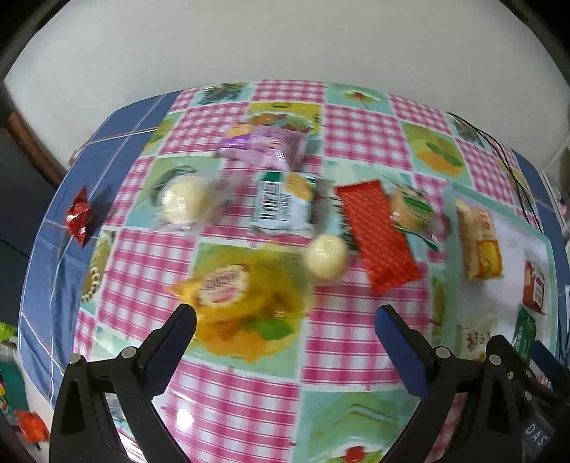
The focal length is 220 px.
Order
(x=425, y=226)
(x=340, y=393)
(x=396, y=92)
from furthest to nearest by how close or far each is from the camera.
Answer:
(x=396, y=92) → (x=425, y=226) → (x=340, y=393)

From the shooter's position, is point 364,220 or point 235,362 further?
point 364,220

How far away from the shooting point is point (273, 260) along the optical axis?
205mm

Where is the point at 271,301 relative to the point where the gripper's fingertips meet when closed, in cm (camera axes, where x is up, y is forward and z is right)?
(-1.5, 5.9, -1.1)

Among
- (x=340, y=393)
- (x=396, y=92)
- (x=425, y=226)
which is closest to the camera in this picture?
(x=340, y=393)

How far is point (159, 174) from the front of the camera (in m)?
0.259

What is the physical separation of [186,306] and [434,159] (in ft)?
1.134

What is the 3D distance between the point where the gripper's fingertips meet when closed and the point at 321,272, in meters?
0.064

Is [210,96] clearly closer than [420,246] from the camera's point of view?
No

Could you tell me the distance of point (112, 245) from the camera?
0.220m

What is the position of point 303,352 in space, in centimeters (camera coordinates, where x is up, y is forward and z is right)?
(-9.2, 17.0, 1.7)

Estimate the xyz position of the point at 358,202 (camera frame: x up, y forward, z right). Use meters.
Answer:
(0.043, 0.212, 0.077)

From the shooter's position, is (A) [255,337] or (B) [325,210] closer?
(A) [255,337]

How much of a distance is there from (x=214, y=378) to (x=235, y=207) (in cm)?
17.4

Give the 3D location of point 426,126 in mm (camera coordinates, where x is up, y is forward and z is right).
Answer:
(203, 276, 244)

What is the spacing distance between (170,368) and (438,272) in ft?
0.801

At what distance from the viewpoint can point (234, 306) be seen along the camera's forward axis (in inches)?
5.73

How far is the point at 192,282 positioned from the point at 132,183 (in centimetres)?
21.9

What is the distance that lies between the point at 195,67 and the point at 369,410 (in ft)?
2.033

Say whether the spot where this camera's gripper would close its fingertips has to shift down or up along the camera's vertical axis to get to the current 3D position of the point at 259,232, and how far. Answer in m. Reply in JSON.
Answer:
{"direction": "up", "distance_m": 0.047}

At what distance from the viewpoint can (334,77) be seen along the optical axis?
0.319 m

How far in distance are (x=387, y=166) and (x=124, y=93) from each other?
661 mm

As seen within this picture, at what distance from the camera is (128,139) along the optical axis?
0.312 meters

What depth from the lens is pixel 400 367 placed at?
7.4 centimetres

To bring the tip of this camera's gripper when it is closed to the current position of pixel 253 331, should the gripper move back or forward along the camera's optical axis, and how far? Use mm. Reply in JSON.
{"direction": "forward", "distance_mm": 49}

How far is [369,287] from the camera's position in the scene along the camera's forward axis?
0.190 meters

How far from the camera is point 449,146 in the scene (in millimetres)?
259
